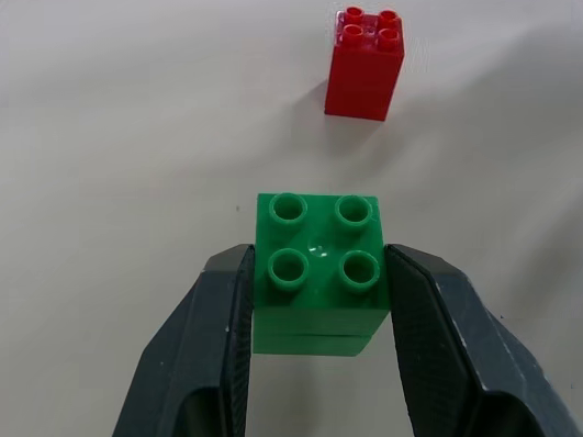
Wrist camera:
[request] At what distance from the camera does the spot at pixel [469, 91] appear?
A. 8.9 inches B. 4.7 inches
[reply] A
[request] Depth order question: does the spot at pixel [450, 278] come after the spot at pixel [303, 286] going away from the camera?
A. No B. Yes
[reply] A
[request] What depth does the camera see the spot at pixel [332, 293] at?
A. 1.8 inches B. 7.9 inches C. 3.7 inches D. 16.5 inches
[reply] C
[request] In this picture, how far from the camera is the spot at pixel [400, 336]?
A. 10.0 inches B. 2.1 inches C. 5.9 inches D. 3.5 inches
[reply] D
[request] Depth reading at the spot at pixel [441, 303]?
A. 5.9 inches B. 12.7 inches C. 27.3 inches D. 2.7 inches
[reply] D
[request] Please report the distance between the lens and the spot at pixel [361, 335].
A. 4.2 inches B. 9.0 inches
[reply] A
